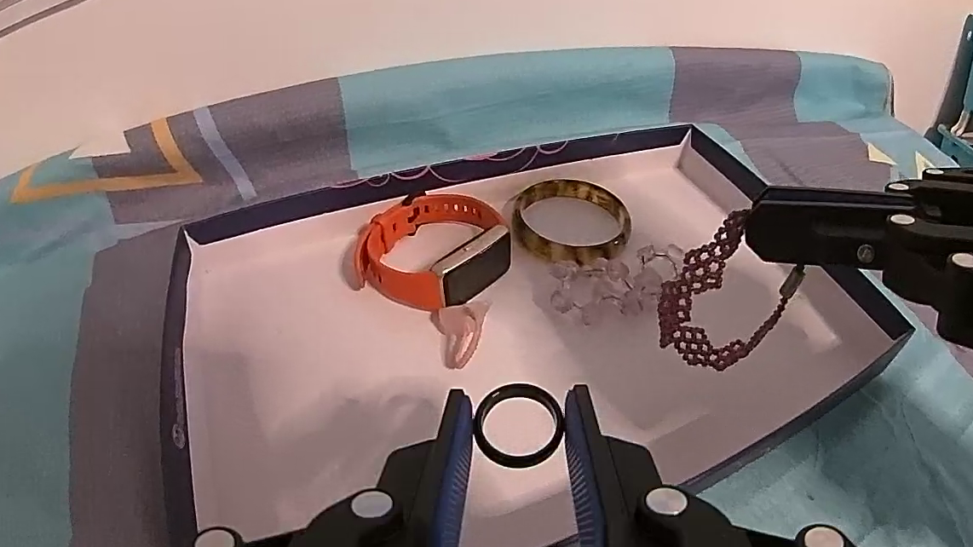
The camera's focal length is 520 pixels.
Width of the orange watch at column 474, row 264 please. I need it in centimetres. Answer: I'd say 7.0cm.
